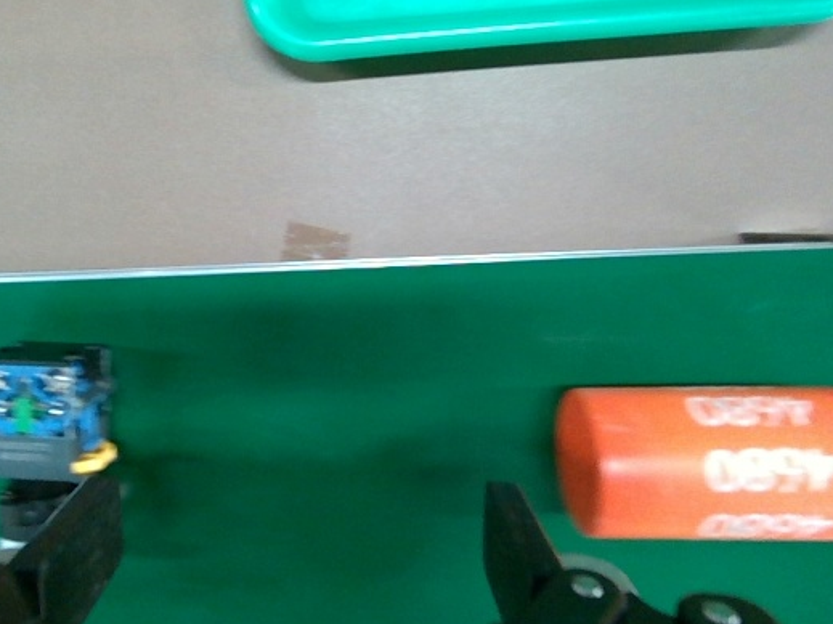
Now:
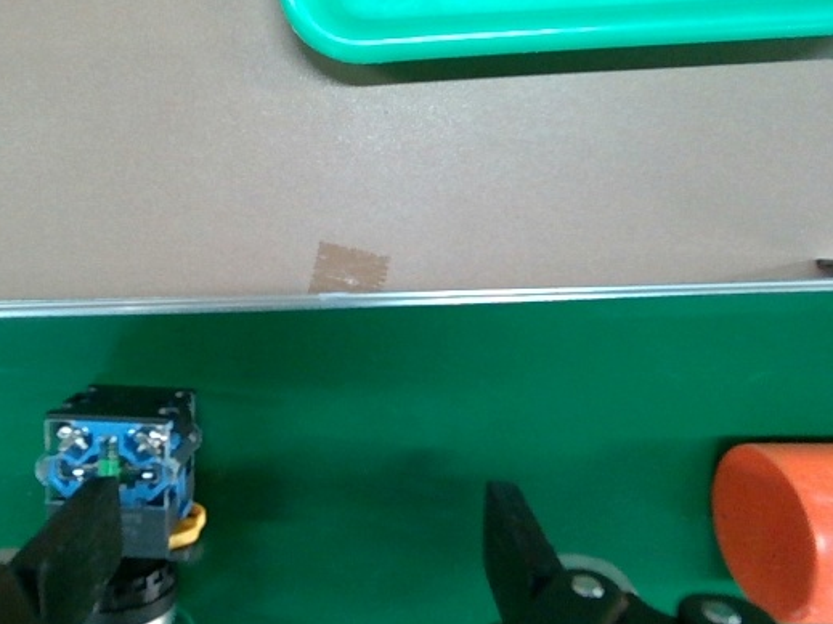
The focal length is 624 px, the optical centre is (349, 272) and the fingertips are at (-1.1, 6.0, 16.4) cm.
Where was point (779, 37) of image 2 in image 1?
[692, 31]
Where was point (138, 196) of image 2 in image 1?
[128, 183]
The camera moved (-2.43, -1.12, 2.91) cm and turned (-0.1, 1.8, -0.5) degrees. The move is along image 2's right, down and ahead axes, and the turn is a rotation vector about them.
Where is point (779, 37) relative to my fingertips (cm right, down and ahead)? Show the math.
In image 1: (692, 31)
Lens distortion: small
Without the rotation = (692, 31) rotated by (0.1, -1.8, 0.5) degrees = (669, 37)
Disparity in x = 669 − 779 = -110 px
Pixels from centre = 669 − 349 = 320 px
Depth = (focal length × move right − pixels from centre × move ahead) / disparity = (624 × (-2.43) − 320 × 2.91) / (-110) = (-1516.32 − 931.2) / (-110) = -2447.52 / (-110) = 22.3 cm
Right of the camera ≈ 15.6 cm
Down from the camera ≈ -8.5 cm
From the fingertips = (right, down, depth) − fingertips = (15.6, -8.5, 22.3) − (-1.1, 6.0, 16.4) = (16.7, -14.5, 5.9) cm
If I closed now, would that point be between the fingertips? no
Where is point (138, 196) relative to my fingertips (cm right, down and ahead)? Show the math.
In image 1: (128, 183)
Lens distortion: small
Without the rotation = (128, 183) rotated by (0.1, -1.8, 0.5) degrees = (106, 179)
Disparity in x = 106 − 138 = -32 px
Pixels from centre = 106 − 349 = -243 px
Depth = (focal length × move right − pixels from centre × move ahead) / disparity = (624 × (-2.43) − (-243) × 2.91) / (-32) = (-1516.32 − (-707.13)) / (-32) = -809.19 / (-32) = 25.3 cm
Right of the camera = (x − centre x) × depth / focal length = (138 − 349) × 25.3 / 624 = -8.6 cm
Down from the camera = (y − centre y) × depth / focal length = (196 − 272) × 25.3 / 624 = -3.1 cm
From the fingertips = (right, down, depth) − fingertips = (-8.6, -3.1, 25.3) − (-1.1, 6.0, 16.4) = (-7.5, -9.1, 8.9) cm
If I closed now, would that point be between the fingertips? no
